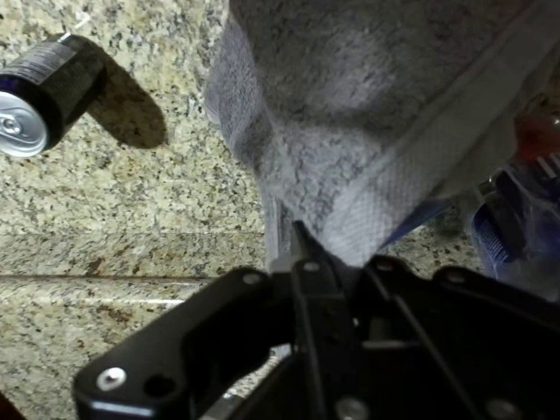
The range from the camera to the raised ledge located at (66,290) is 0.459m.
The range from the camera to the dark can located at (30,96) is 0.300m.
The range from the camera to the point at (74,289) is 0.459m.
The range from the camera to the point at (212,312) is 0.104m.
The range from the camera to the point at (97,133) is 0.451m.
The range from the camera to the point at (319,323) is 0.095m.
